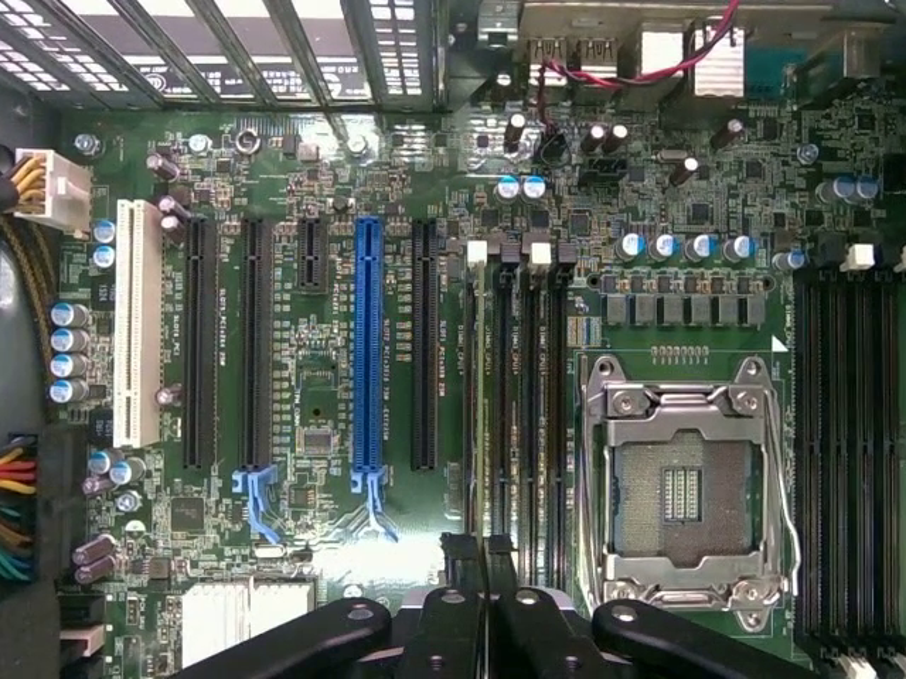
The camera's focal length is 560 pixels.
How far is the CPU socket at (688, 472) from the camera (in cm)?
20.7
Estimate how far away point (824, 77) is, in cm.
19.9
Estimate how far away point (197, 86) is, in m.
0.192
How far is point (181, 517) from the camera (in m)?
0.204
